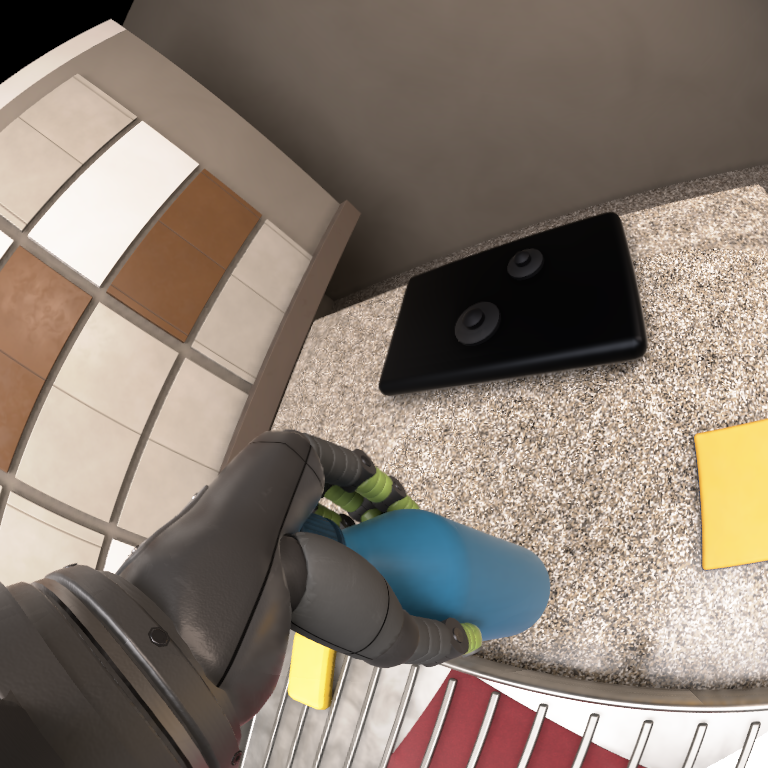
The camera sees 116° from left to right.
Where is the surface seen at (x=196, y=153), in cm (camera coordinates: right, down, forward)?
(-56.2, -69.1, 89.6)

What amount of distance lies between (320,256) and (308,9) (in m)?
1.125

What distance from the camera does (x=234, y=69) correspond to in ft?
4.148

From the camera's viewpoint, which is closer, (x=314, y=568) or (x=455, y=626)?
(x=314, y=568)

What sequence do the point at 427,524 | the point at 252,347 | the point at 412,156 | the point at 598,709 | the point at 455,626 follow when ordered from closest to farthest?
the point at 455,626 → the point at 427,524 → the point at 598,709 → the point at 252,347 → the point at 412,156

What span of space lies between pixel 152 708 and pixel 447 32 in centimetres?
172.5

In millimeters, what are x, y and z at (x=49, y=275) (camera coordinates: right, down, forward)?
(-749, -243, 592)

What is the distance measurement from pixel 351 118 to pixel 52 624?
191.8 centimetres

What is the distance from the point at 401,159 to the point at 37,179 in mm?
1540

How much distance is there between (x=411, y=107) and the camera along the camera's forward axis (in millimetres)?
1356

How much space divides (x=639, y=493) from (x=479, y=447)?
20.3 centimetres

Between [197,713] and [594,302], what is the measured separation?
0.473 metres

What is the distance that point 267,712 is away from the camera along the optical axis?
41.7cm

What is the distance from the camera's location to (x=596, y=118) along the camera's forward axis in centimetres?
113.4

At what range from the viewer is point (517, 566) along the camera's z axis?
18.6 centimetres

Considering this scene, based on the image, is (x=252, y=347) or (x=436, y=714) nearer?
(x=436, y=714)

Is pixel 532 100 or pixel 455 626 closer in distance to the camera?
pixel 455 626

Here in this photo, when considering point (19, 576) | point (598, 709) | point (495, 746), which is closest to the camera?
point (598, 709)

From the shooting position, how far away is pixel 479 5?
0.863m

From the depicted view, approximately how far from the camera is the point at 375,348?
2.323 ft

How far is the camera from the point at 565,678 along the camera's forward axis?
24.0 cm

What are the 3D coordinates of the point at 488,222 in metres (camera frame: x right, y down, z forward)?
(0.554, -0.856, 1.836)

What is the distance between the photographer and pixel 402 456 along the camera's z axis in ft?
1.739
